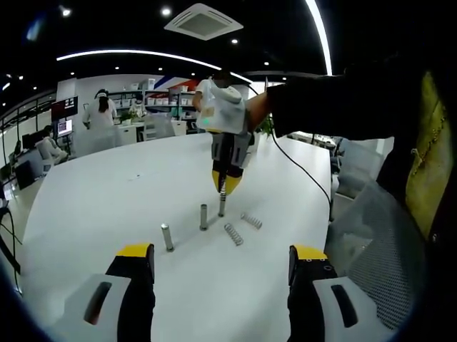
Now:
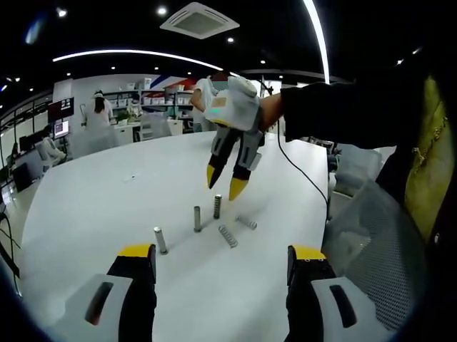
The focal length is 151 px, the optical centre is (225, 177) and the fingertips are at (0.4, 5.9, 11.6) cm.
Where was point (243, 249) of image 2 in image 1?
[248, 247]
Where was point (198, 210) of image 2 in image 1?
[204, 208]
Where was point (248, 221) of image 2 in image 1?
[254, 220]
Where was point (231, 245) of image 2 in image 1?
[237, 243]
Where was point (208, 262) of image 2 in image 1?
[213, 260]
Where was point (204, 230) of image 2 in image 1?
[210, 228]
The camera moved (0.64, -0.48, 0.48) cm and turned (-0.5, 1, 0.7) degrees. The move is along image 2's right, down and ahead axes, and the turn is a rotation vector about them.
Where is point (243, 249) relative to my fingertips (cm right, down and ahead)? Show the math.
In image 1: (248, 247)
Lens distortion: small
Without the rotation = (248, 247) rotated by (0.5, -1, -0.7) degrees = (246, 245)
Shift in y = 245 - 249 = -4 px, too small to triangulate
Depth ≈ 25.7 cm
Right of the camera ≈ 3.5 cm
Down from the camera ≈ 13.3 cm
Offset = (right, down, depth) - fingertips = (3.5, 13.3, 25.7) - (0.4, 5.9, 11.6) = (3.1, 7.4, 14.1) cm
Between the fingers? no
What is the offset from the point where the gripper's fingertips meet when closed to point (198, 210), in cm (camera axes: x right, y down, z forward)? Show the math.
In image 1: (204, 208)
Lens distortion: small
Without the rotation = (204, 208) rotated by (0.5, -1, -0.7) degrees = (202, 207)
Shift in x = 202 - 198 = 4 px, too small to triangulate
Depth ≈ 26.6 cm
Right of the camera ≈ -4.9 cm
Down from the camera ≈ 6.0 cm
Offset = (right, down, depth) - fingertips = (-4.9, 6.0, 26.6) - (0.4, 5.9, 11.6) = (-5.3, 0.1, 15.0) cm
Between the fingers? no
